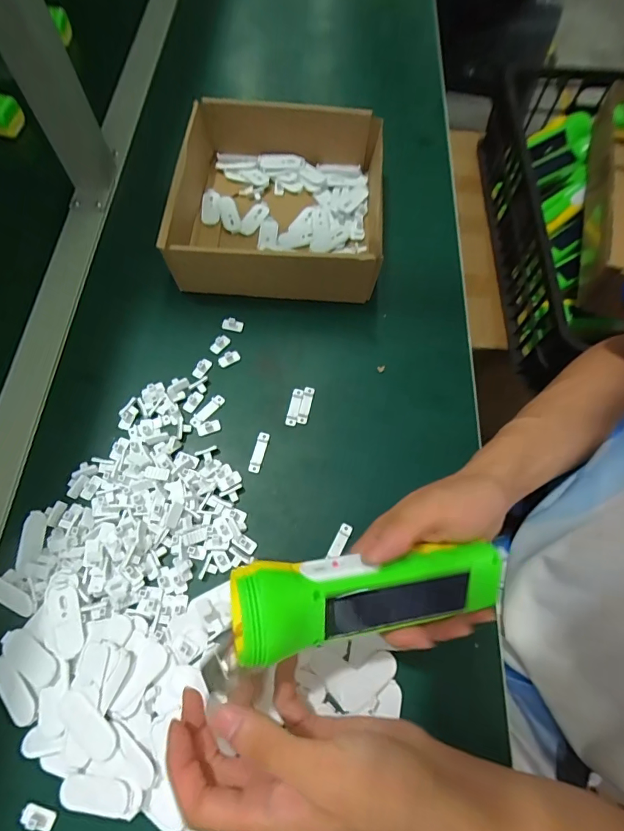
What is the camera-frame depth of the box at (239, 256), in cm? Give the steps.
Edge pixels: (165, 202), (384, 202)
Real size across the view: about 22.9 cm
Size in the image = 384 - 165 = 219 px
Focal length: about 430 px
Distance from the camera = focal length * real size / size in the image = 430 * 22.9 / 219 = 45.0 cm
